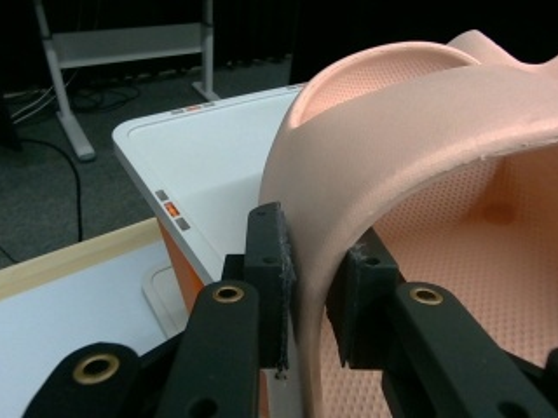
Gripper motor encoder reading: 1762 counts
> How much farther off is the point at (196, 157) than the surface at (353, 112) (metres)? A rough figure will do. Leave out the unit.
0.14
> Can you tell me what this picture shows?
A black two-fingered gripper is closed around the edge of a curved, peach-pink object with a dimpled inner surface, with a white-topped orange item behind it.
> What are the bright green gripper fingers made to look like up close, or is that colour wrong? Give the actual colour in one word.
Black
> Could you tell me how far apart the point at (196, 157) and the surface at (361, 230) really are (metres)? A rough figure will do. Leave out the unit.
0.18
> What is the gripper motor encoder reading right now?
1762 counts
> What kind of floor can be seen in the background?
The floor in the background is dark grey and looks like carpet.
